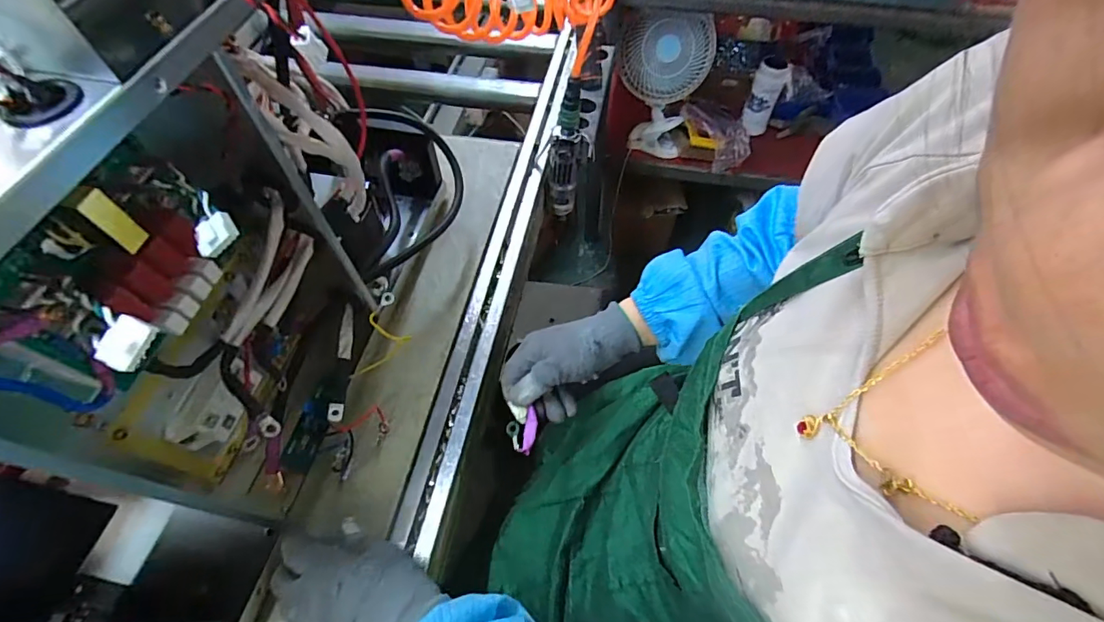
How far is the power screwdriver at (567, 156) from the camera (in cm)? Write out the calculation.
Edge pixels: (577, 79), (558, 217)
True span parallel to the image plane ≈ 18.7 cm
Apparent span = sqrt((577 - 558)^2 + (217 - 79)^2) = 139 px
Focal length ≈ 470 px
Depth = focal length * true span / apparent span = 470 * 18.7 / 139 = 63.2 cm
